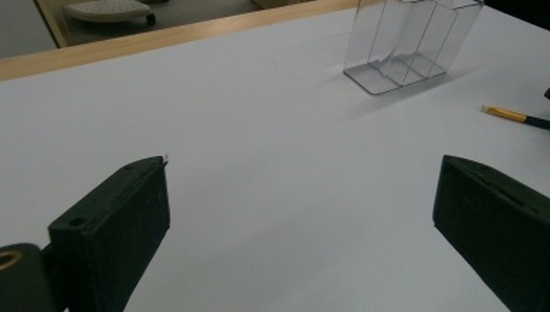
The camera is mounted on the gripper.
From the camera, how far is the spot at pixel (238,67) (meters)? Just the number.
0.366
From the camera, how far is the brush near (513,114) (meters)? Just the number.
0.322
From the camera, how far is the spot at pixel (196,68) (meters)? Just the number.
0.359
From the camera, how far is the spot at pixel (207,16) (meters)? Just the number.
1.816
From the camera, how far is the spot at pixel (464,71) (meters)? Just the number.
0.389
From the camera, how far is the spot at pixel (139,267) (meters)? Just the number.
0.076
